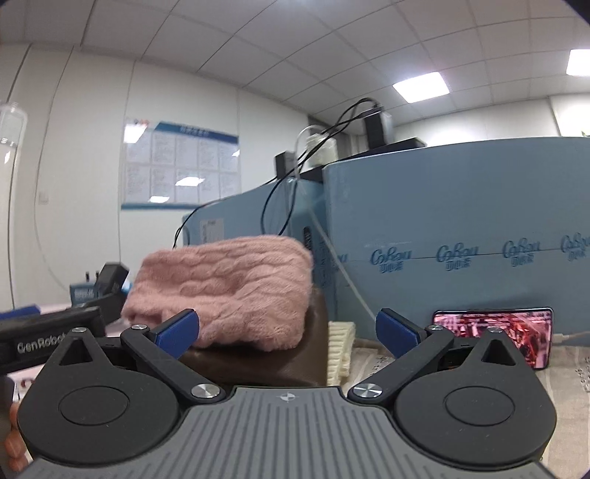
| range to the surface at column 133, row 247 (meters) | 1.86 |
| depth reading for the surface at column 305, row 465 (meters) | 0.04 |
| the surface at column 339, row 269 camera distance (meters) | 0.37 |
